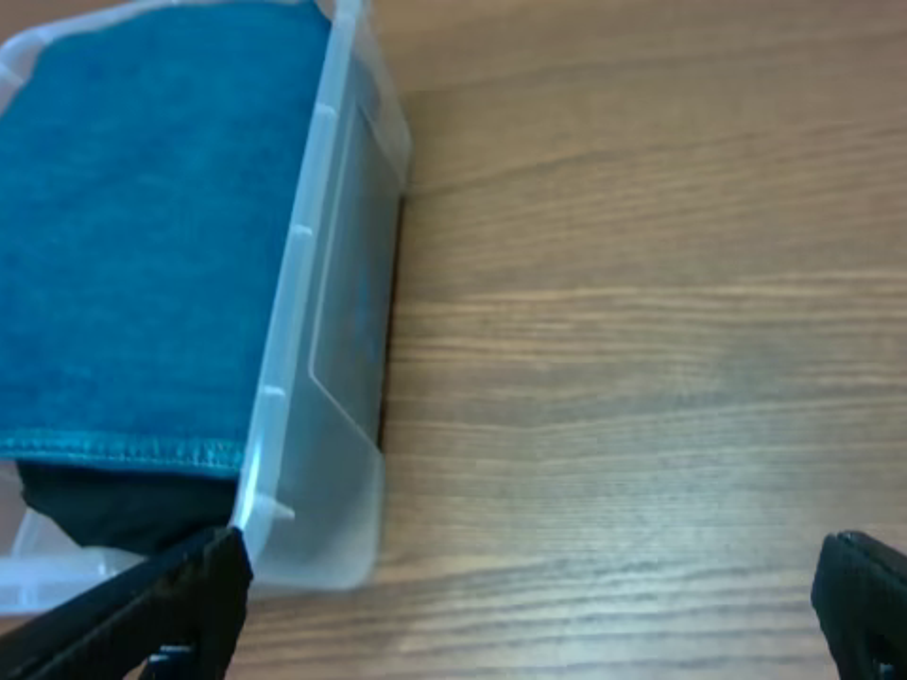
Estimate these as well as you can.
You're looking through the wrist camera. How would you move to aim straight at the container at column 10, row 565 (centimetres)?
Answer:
24.2cm left, 14.2cm down
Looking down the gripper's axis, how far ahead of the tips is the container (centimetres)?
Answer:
approx. 13.8cm
